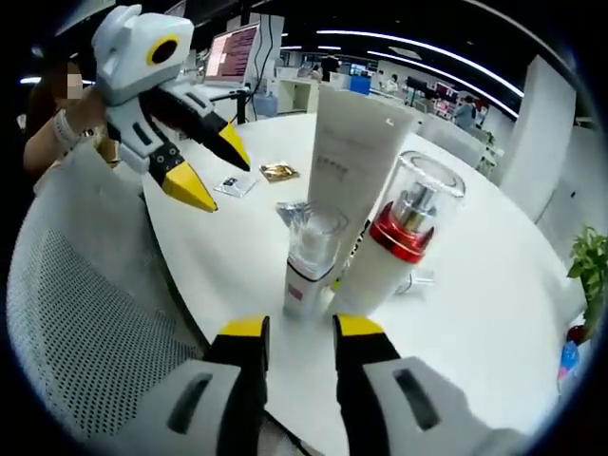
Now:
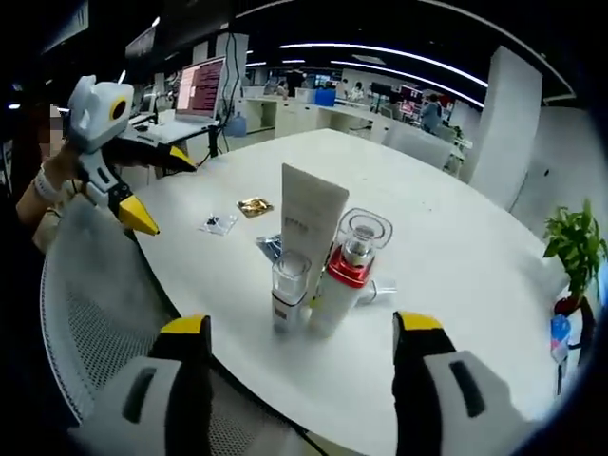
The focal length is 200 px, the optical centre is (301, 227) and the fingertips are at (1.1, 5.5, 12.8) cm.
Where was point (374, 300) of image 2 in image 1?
[408, 290]
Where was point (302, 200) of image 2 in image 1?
[345, 132]
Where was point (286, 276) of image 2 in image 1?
[314, 232]
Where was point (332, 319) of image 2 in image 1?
[360, 307]
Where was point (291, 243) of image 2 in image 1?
[322, 193]
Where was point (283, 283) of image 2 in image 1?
[307, 246]
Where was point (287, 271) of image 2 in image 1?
[315, 226]
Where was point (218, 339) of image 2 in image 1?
[213, 316]
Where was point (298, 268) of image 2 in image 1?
[331, 224]
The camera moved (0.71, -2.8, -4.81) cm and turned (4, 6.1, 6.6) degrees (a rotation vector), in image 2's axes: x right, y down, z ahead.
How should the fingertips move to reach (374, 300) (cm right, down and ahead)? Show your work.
In image 1: (408, 290)
Lens distortion: too large to triangulate
Estimated depth ≈ 26.9 cm
Right of the camera ≈ 10.8 cm
Down from the camera ≈ 10.8 cm
From the fingertips = (right, down, depth) - fingertips = (10.8, 10.8, 26.9) - (1.1, 5.5, 12.8) = (9.7, 5.3, 14.1) cm
Between the fingers? no
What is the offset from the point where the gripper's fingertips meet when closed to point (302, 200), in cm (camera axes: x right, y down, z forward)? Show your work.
In image 1: (345, 132)
Lens distortion: too large to triangulate
Estimated depth ≈ 15.4 cm
Right of the camera = (x - centre x) · depth / focal length = (302 - 301) · 15.4 / 200 = 0.1 cm
Down from the camera = (y - centre y) · depth / focal length = (200 - 227) · 15.4 / 200 = -2.1 cm
From the fingertips = (right, down, depth) - fingertips = (0.1, -2.1, 15.4) - (1.1, 5.5, 12.8) = (-1.0, -7.6, 2.6) cm
Between the fingers? no
